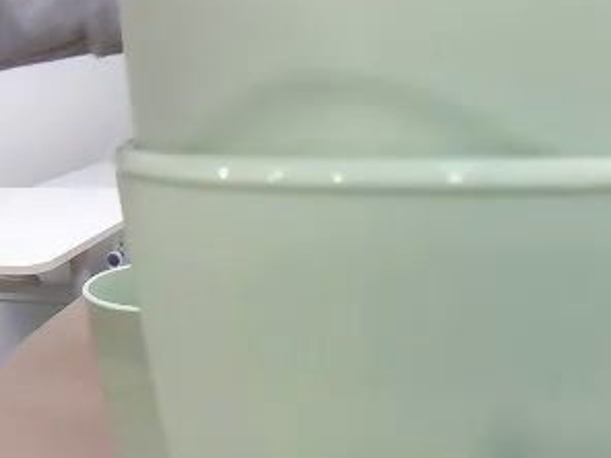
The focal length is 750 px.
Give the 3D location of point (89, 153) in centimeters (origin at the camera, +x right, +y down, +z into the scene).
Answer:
(-85.7, -31.0, 290.1)

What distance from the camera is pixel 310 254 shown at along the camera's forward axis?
63 millimetres

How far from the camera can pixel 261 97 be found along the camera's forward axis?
64 mm

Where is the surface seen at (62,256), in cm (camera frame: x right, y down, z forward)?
(-36.8, 3.6, 110.1)

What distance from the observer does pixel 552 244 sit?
0.194 ft

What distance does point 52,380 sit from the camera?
655 millimetres

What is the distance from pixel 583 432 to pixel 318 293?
28 mm

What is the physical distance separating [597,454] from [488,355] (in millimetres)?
17

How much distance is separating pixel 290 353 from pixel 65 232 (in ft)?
4.10

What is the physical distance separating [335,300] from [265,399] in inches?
0.53

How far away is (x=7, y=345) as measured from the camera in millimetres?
2258

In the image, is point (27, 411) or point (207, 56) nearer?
point (207, 56)

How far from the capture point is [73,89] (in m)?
2.74

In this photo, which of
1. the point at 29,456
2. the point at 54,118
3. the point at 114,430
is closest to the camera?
the point at 114,430

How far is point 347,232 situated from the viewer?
6.1cm

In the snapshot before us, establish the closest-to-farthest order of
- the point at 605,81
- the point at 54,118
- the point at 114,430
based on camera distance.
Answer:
the point at 605,81 < the point at 114,430 < the point at 54,118

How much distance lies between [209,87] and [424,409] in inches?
1.36

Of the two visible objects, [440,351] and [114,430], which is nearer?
[440,351]

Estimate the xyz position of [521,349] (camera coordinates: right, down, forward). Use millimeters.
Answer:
(19, 10, 62)

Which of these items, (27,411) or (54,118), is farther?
(54,118)

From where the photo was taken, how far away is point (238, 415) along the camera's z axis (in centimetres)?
7.2

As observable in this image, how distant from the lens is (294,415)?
6.9 cm
